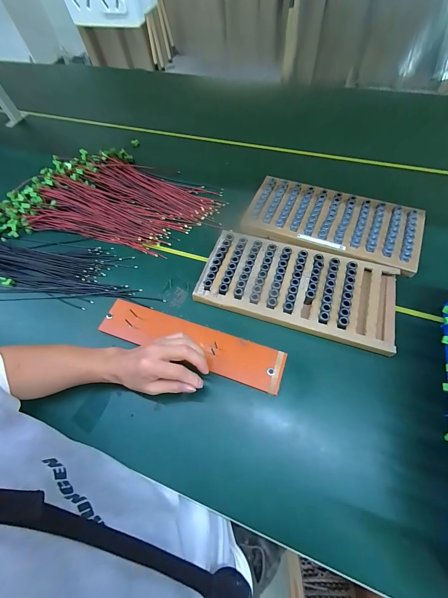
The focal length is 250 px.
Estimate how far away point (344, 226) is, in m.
0.541
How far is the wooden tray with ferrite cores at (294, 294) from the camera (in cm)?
48.7
